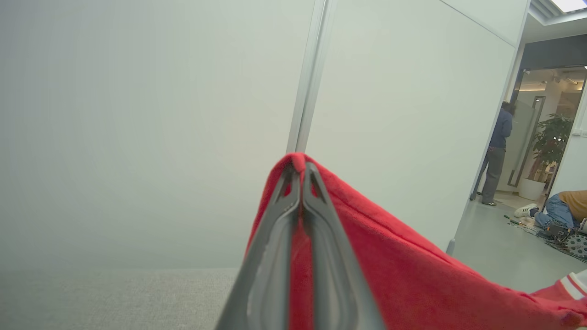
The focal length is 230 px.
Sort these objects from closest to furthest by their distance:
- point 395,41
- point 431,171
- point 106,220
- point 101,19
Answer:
point 101,19 → point 106,220 → point 395,41 → point 431,171

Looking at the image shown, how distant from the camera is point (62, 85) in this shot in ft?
1.640

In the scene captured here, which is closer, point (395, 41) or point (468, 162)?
point (395, 41)

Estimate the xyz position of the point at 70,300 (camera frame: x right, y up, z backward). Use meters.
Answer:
(-0.299, -0.194, -0.278)

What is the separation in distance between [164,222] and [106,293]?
0.351 metres

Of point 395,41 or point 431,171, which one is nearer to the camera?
point 395,41

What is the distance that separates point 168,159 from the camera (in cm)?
60.8

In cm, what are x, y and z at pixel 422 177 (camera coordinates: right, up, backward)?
(55.2, -8.8, -94.2)

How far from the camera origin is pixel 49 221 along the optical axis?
54.5cm

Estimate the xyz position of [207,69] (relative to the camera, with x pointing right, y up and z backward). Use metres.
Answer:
(-0.230, 0.234, -0.595)

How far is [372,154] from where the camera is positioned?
83.0 centimetres

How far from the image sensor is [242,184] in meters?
0.690

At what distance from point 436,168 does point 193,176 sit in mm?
962

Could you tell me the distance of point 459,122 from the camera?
0.945m

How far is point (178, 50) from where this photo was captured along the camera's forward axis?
1.848 ft

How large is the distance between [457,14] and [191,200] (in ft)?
3.780

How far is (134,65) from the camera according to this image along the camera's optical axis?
540 mm

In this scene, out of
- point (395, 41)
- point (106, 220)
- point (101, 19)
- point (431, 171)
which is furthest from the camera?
point (431, 171)

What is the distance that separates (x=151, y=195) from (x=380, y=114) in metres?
0.781

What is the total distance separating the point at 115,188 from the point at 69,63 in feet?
1.042

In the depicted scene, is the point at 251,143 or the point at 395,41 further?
the point at 395,41

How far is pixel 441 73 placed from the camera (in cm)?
85.4

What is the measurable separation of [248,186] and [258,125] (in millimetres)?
192
